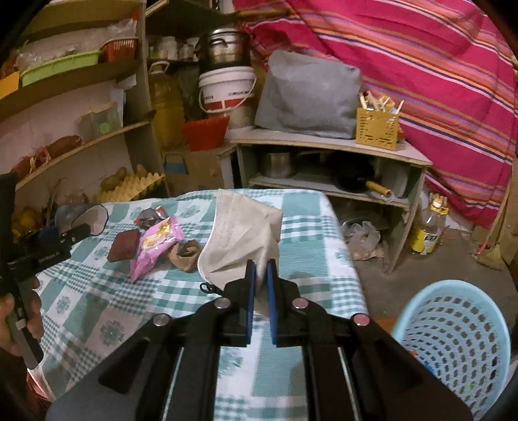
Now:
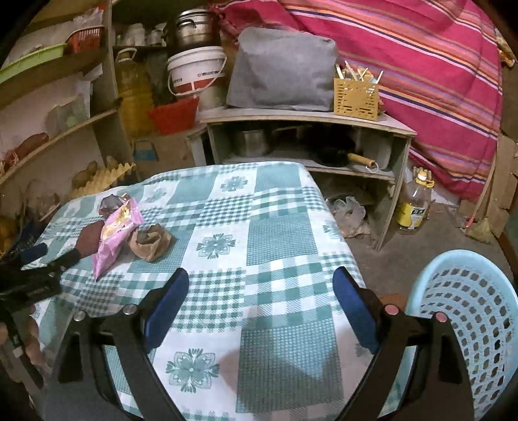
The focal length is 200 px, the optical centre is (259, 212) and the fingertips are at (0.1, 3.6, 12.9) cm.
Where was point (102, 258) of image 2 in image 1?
[142, 264]
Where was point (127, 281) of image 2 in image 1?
[164, 286]
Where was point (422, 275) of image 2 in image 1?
[413, 301]
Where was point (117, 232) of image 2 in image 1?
[158, 243]
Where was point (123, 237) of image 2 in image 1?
[165, 249]
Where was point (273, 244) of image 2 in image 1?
[293, 266]
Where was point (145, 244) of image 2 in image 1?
[185, 257]
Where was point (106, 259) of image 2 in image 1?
[145, 266]
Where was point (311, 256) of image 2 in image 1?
[323, 278]
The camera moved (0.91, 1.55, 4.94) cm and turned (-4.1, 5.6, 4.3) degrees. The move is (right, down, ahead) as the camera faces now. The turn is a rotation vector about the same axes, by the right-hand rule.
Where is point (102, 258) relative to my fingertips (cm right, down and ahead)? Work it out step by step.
In image 1: (142, 264)
Lens distortion: too large to triangulate
Estimated depth ≈ 19.9 cm
Right of the camera ≈ -20.9 cm
Down from the camera ≈ 6.1 cm
From the fingertips = (right, down, depth) - fingertips = (-20.9, 6.1, 19.9) - (0.1, 3.6, 12.9) = (-21.0, 2.5, 7.0) cm
Between the fingers? no
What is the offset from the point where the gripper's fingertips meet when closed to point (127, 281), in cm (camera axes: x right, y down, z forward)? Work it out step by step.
In image 1: (164, 286)
Lens distortion: too large to triangulate
Estimated depth ≈ 19.9 cm
Right of the camera ≈ -16.6 cm
Down from the camera ≈ 8.7 cm
From the fingertips = (right, down, depth) - fingertips = (-16.6, 8.7, 19.9) - (0.1, 3.6, 12.9) = (-16.7, 5.1, 7.0) cm
Between the fingers? no
